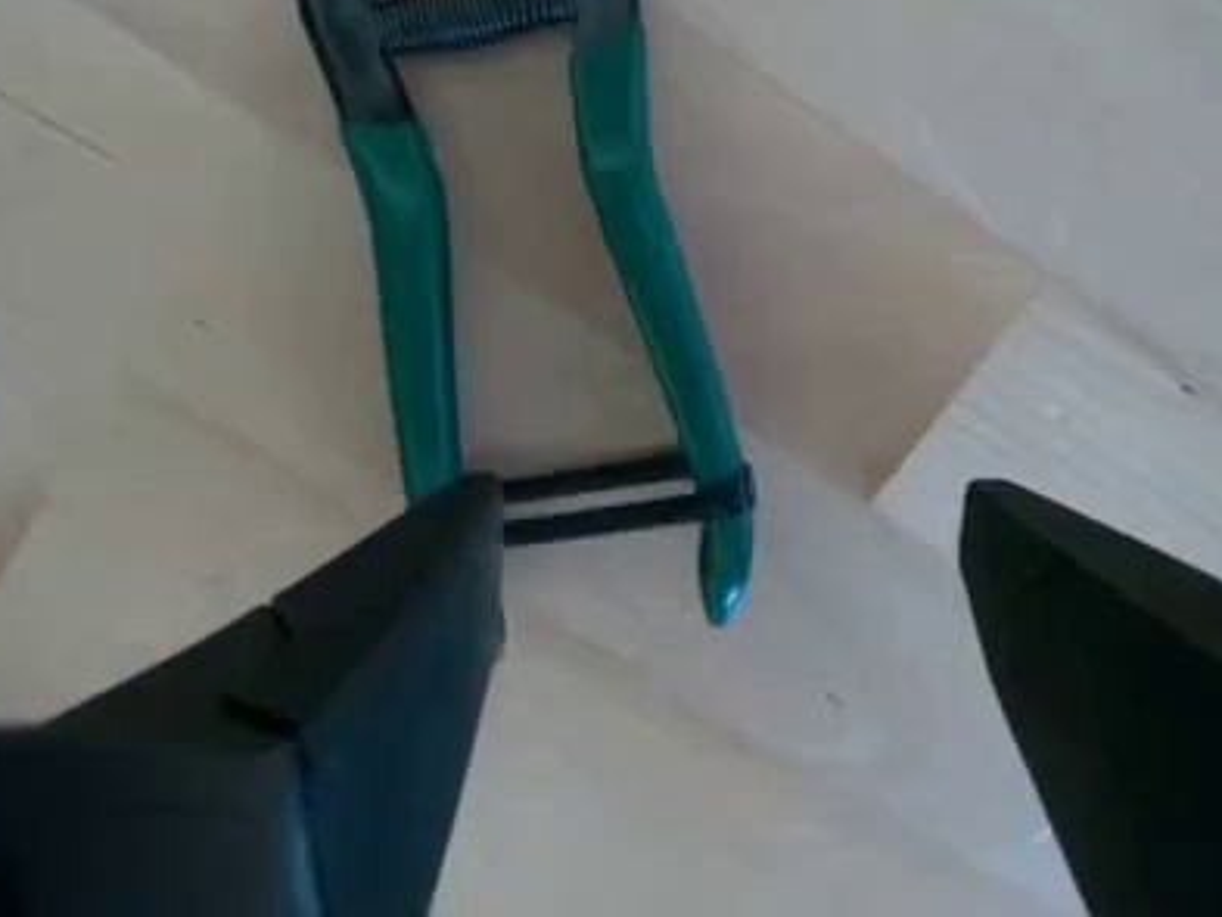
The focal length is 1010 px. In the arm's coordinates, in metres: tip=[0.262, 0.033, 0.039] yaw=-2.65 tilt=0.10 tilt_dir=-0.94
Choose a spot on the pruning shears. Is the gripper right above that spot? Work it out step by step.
Pruning shears: pixel (620, 166)
Where the gripper would land: (725, 406)
Offset right in the picture: about -0.016 m
Offset up in the picture: about 0.034 m
Picture right, in the arm's axes = (cos(yaw), sin(yaw)) = (cos(-2.65), sin(-2.65)) = (-0.882, -0.472)
Picture up, in the arm's axes = (-sin(yaw), cos(yaw)) = (0.472, -0.882)
Move = offset right * picture right + offset up * picture up = -0.016 * (-0.882, -0.472) + 0.034 * (0.472, -0.882) = (0.030, -0.022) m
Target = tip + move = (0.262, 0.033) + (0.030, -0.022) = (0.292, 0.011) m
Distance to move = sqrt(0.030^2 + (-0.022)^2) = 0.037 m
Lined up (within 0.02 m)? 0.037 >= 0.02, so no
